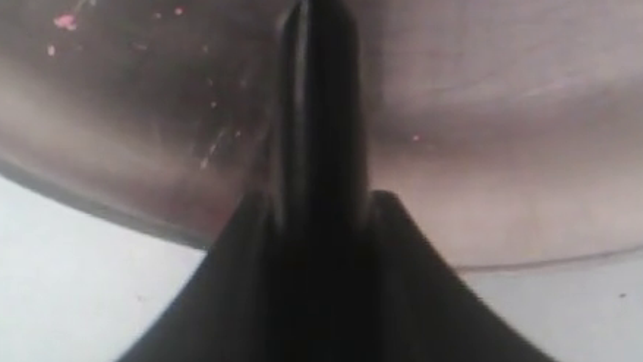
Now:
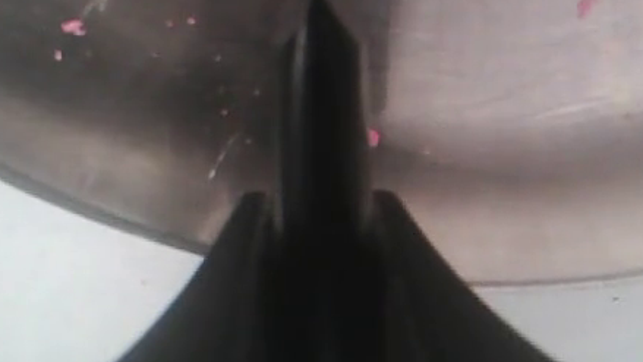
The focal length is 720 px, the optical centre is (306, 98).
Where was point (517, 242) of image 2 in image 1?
[512, 224]
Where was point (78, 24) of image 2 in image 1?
[69, 18]
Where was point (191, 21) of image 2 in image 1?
[178, 12]
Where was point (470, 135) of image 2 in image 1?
[456, 117]
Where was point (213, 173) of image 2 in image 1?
[204, 165]
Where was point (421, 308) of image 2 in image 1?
on the gripper
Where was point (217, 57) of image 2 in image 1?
[204, 46]
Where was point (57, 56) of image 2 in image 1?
[50, 51]
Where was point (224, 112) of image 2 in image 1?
[214, 102]
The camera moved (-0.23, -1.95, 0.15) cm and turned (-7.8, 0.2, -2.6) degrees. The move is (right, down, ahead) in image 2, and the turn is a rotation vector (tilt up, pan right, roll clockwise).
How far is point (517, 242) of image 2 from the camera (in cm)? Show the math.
In image 1: (512, 224)
Lens distortion: small
Without the rotation = (512, 224) rotated by (7.8, -0.2, 2.6) degrees = (503, 134)
Shift in y = 134 - 242 = -108 px
Pixels from centre = 134 - 98 = 36 px
Depth = (focal length · move down - pixels from centre · move ahead) / shift = (720 · (-1.95) - 36 · 0.15) / (-108) = (-1404 - 5.4) / (-108) = -1409.4 / (-108) = 13.1 cm
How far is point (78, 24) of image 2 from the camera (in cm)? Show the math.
In image 1: (69, 18)
Lens distortion: small
Without the rotation = (69, 18) rotated by (7.8, -0.2, 2.6) degrees = (66, -95)
Shift in y = -95 - 24 = -119 px
Pixels from centre = -95 - 98 = -193 px
Depth = (focal length · move down - pixels from centre · move ahead) / shift = (720 · (-1.95) - (-193) · 0.15) / (-119) = (-1404 - (-28.95)) / (-119) = -1375.05 / (-119) = 11.6 cm
